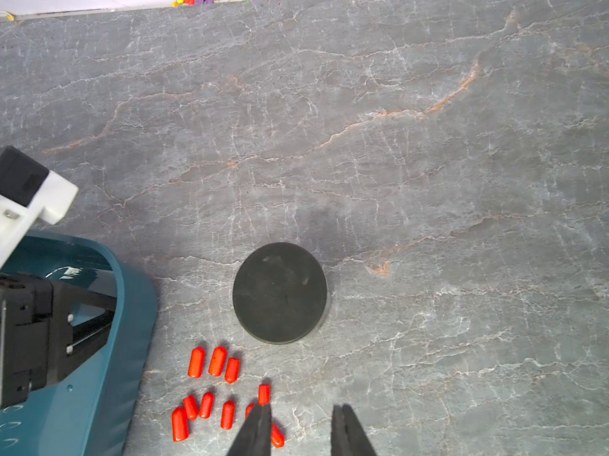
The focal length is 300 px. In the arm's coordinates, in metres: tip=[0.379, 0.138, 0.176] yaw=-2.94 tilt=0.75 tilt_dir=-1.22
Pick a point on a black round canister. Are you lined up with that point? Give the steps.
Black round canister: at (279, 298)
Where the gripper would land, going straight down: (326, 375)
Gap right in the picture ≈ -0.029 m
Gap up in the picture ≈ 0.052 m
Picture right, in the arm's axes = (cos(yaw), sin(yaw)) = (cos(-2.94), sin(-2.94)) = (-0.980, -0.200)
Picture up, in the arm's axes = (-sin(yaw), cos(yaw)) = (0.200, -0.980)
Move = gap right × picture right + gap up × picture up = -0.029 × (-0.980, -0.200) + 0.052 × (0.200, -0.980) = (0.039, -0.045) m
Target = tip + move = (0.379, 0.138) + (0.039, -0.045) = (0.418, 0.093) m
Length of the move = √(0.039² + (-0.045)²) = 0.060 m
Lined up (within 0.02 m)? 0.060 ≥ 0.02, so no
